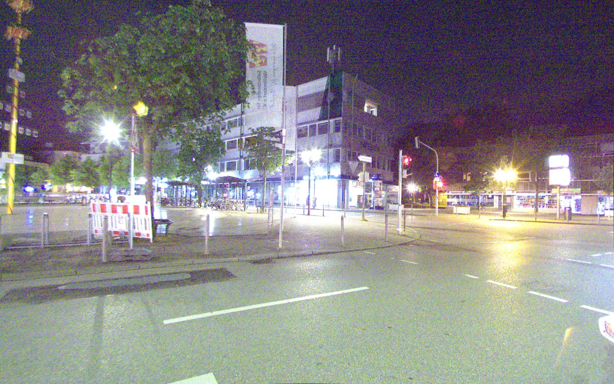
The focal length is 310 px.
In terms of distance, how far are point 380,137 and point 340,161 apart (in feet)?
38.2

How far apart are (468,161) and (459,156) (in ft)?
9.75

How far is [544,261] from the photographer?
7.41 m

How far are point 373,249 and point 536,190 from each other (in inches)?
1906

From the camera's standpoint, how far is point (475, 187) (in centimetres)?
4347

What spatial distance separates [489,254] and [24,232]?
1366 cm

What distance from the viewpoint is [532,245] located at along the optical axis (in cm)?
986

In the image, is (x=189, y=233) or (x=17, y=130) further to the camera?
(x=17, y=130)

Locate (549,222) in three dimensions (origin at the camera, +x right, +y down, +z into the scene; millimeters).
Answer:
(15733, 1764, 20650)

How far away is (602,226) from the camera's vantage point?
18490 mm

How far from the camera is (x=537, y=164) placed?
40.2m

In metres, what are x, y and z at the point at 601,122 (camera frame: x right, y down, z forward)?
(42.33, -9.99, 45.71)

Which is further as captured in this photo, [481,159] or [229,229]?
[481,159]

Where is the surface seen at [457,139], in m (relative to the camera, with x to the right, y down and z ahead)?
(27.22, -9.76, 57.97)

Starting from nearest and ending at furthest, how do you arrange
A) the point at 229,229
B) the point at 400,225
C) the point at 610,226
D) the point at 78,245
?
1. the point at 78,245
2. the point at 229,229
3. the point at 400,225
4. the point at 610,226

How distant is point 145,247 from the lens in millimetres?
6741

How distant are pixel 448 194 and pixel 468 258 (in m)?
52.9

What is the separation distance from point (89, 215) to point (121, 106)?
296 cm

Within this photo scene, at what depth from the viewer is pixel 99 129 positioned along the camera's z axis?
8867 mm

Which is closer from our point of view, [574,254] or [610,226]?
[574,254]

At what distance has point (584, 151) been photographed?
42.4 meters

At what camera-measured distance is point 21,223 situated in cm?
1229

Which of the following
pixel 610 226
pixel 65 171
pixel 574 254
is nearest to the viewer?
pixel 574 254
